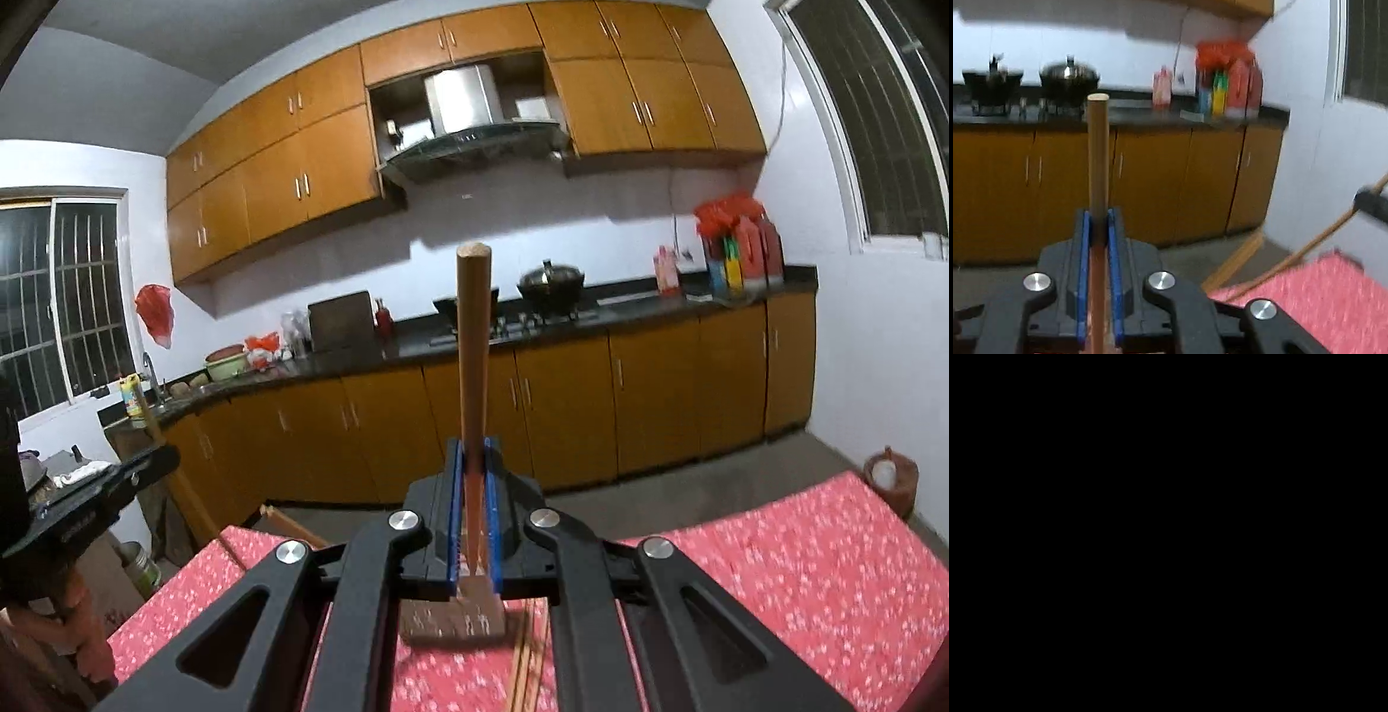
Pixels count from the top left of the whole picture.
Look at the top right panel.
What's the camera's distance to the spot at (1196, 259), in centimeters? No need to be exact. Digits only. 190
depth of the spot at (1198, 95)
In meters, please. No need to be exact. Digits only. 2.19
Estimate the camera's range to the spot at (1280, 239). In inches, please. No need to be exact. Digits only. 86
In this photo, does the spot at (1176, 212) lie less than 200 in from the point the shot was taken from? Yes.
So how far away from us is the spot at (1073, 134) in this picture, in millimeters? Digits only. 1397
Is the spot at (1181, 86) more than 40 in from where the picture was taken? Yes.
